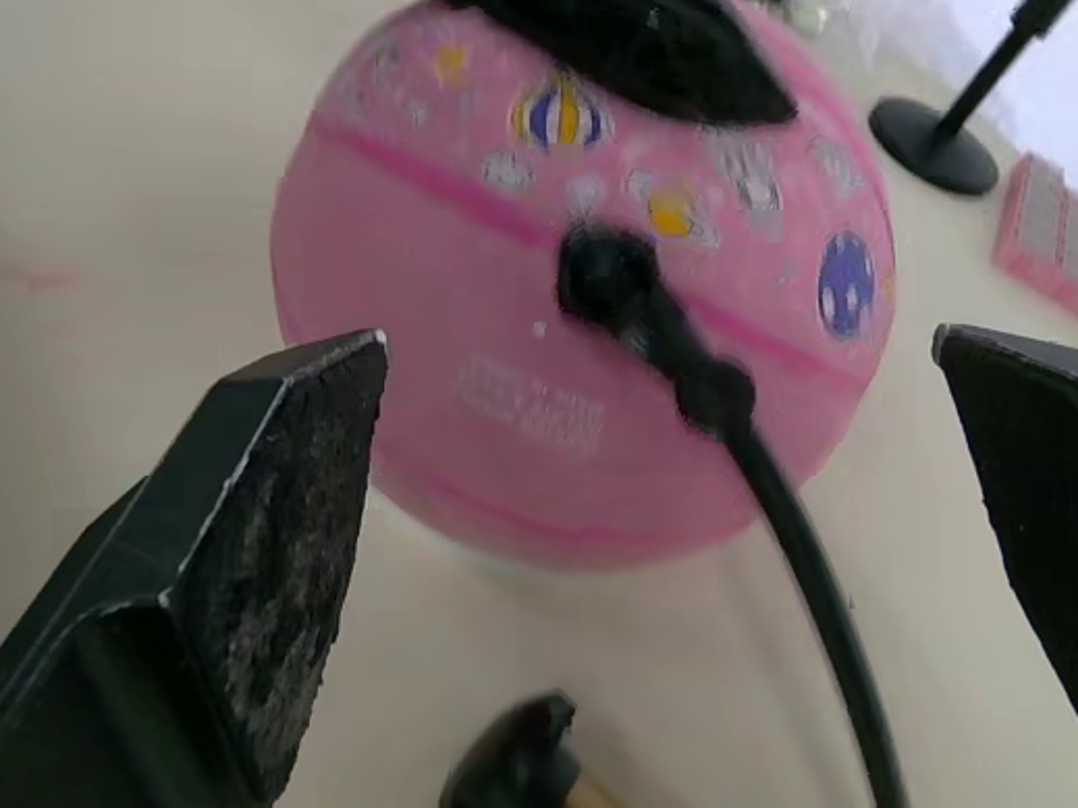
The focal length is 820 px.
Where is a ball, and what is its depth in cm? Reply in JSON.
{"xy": [451, 154], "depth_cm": 19.0}
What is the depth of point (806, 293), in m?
0.207
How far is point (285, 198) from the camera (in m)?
0.208
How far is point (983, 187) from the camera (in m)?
0.594
